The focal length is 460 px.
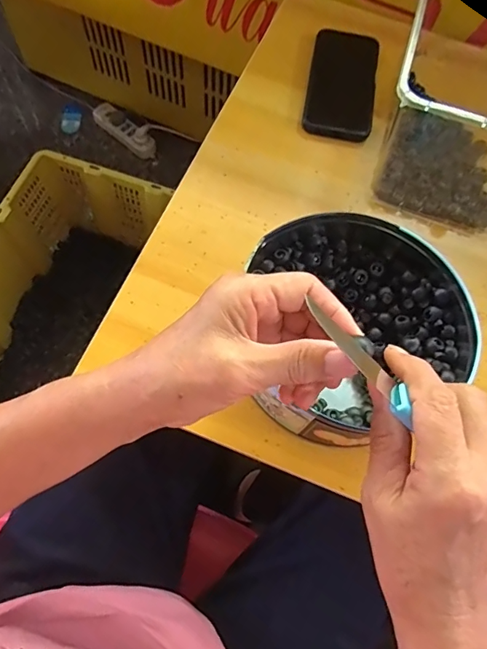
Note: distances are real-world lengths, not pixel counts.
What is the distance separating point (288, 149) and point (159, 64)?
0.656 meters

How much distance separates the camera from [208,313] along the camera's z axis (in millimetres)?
238

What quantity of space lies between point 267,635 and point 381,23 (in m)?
0.709

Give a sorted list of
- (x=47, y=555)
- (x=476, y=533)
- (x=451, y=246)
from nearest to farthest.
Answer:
(x=476, y=533) → (x=47, y=555) → (x=451, y=246)

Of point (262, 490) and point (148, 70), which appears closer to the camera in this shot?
point (262, 490)

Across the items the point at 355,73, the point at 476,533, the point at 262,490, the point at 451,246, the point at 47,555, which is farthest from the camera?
the point at 262,490

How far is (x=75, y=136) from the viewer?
45.92 inches

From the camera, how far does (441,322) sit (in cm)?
39.3

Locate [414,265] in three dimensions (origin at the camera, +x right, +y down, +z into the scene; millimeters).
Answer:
(159, -55, 424)

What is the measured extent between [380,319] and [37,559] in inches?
15.37

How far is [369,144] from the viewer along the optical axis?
51.9 cm

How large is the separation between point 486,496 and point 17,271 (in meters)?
0.857

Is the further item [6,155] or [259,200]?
[6,155]

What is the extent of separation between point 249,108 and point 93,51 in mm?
720

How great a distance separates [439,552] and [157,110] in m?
1.119

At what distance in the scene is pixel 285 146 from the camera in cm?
51.0

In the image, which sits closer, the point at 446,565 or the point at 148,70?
the point at 446,565

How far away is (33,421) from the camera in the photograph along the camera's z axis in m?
0.250

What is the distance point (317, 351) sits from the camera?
9.17 inches

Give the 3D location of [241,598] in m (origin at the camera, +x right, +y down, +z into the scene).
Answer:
(-0.002, 0.270, 0.449)

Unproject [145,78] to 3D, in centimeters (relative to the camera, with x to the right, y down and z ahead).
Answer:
(-22.4, -56.3, 104.1)

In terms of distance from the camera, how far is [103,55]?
3.394 feet

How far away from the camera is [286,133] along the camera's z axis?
0.515 metres
